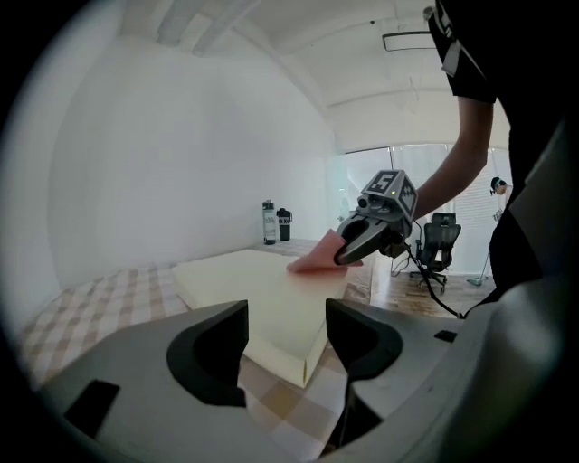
In camera coordinates, point (171, 153) has a depth of 408mm.
The depth of point (280, 352) is 93mm.
Relative to the camera, point (297, 327) sits at a depth of 121mm.
Measured from the camera, point (215, 301) is 163mm away.
Between point (215, 301) and point (280, 352), the distance is 118mm.
In this photo, of point (242, 156) and point (304, 259), the more distant one is point (242, 156).
The estimated distance from point (304, 259) to point (237, 190) is 631mm.
By my estimate, point (237, 190) is 703mm from the camera.
